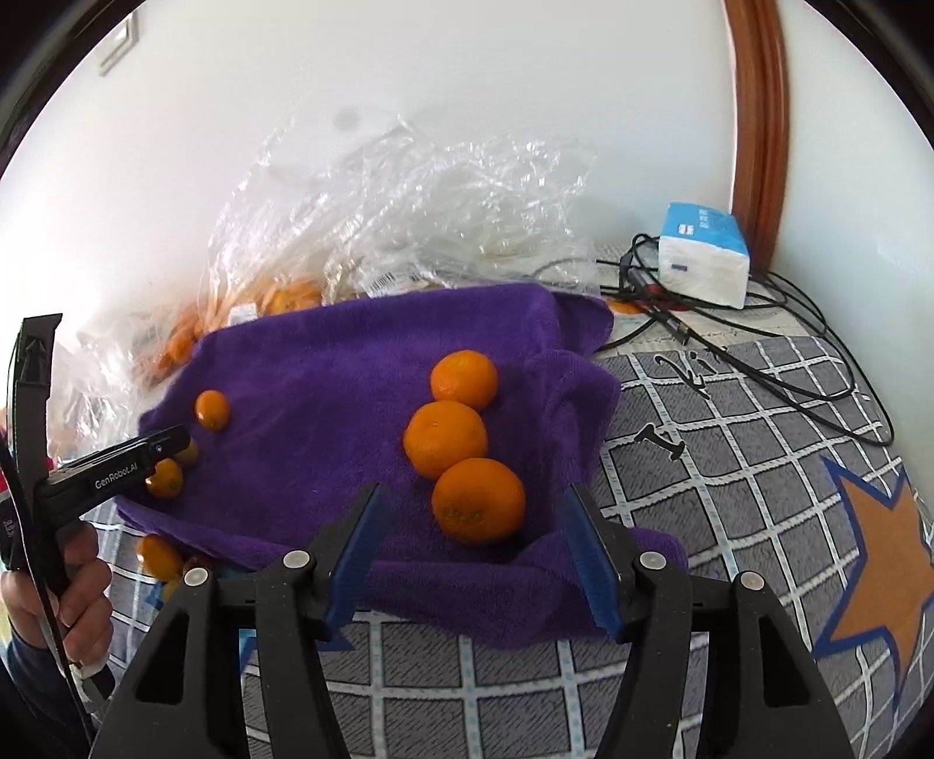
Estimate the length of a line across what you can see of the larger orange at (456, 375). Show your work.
Real size ≈ 3.9 cm
Edges: (433, 369), (496, 386)
Size in the image = sqrt((496 - 433)^2 + (386 - 369)^2) = 65 px
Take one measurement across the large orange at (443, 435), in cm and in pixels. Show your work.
Real size ≈ 4.2 cm
Edges: (406, 454), (480, 417)
Size in the image = sqrt((480 - 406)^2 + (454 - 417)^2) = 83 px
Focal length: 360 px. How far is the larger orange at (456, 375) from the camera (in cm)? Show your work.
Distance = focal length * real size / size in the image = 360 * 3.9 / 65 = 21.6 cm
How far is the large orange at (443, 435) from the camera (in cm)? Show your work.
Distance = focal length * real size / size in the image = 360 * 4.2 / 83 = 18.2 cm
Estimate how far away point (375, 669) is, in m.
0.13
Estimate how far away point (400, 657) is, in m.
0.13
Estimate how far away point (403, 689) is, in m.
0.12
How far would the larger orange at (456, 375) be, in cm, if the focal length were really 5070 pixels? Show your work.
Distance = focal length * real size / size in the image = 5070 * 3.9 / 65 = 304.2 cm
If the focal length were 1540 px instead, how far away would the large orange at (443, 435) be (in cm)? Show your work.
Distance = focal length * real size / size in the image = 1540 * 4.2 / 83 = 77.9 cm
